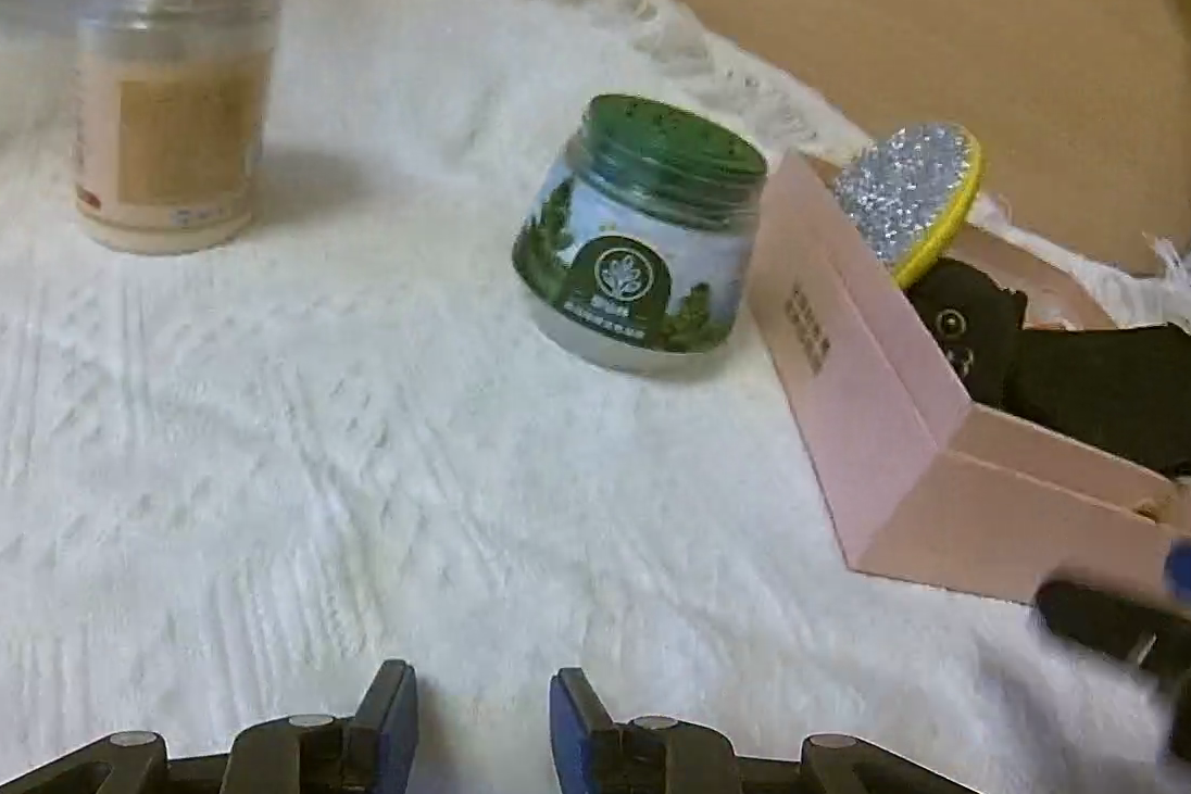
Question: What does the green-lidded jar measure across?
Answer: around 77mm

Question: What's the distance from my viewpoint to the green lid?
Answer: around 235mm

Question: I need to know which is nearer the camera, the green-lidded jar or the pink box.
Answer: the pink box

